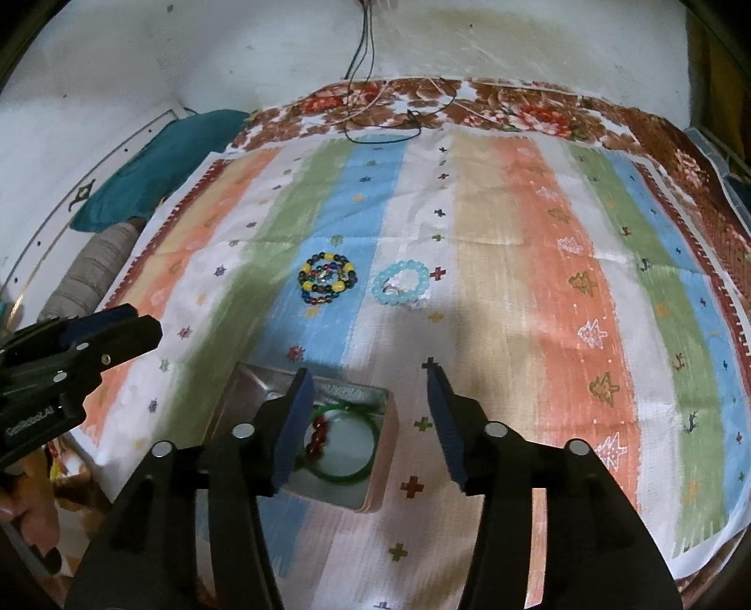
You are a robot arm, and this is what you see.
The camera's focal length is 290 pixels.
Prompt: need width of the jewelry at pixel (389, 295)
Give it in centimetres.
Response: 6.7 centimetres

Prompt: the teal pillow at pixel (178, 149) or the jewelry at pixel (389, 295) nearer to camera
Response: the jewelry

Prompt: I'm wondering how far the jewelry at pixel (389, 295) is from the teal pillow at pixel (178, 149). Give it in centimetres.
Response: 87.2 centimetres

